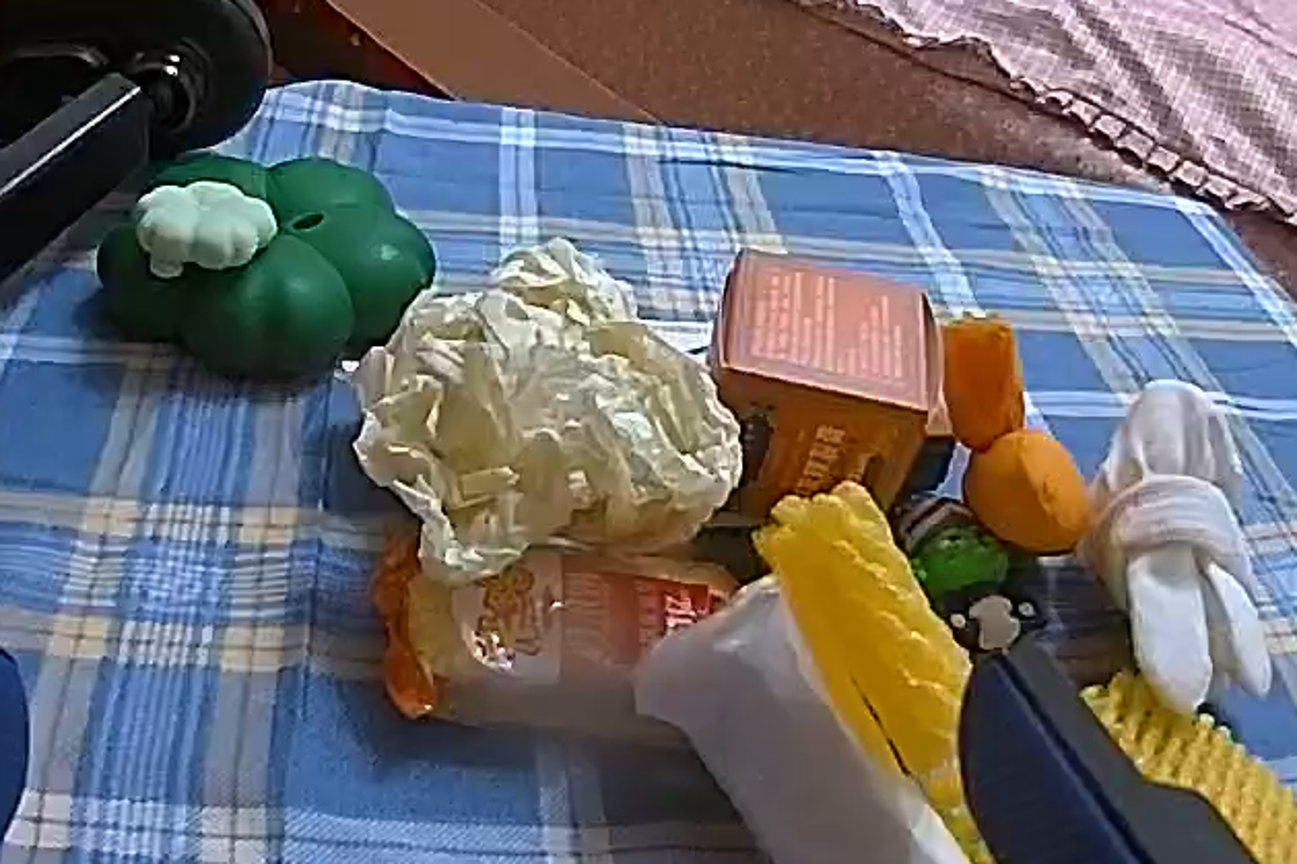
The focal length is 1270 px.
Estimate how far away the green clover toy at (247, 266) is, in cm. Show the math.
True span ≈ 9.6 cm
Endpoints: (97, 264), (433, 270)
Apparent span = sqrt((433 - 97)^2 + (270 - 264)^2) = 336 px
Depth = focal length * true span / apparent span = 1270 * 9.6 / 336 = 36.3 cm
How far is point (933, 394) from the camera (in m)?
0.27
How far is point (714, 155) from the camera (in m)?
0.49
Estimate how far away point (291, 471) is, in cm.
31.4
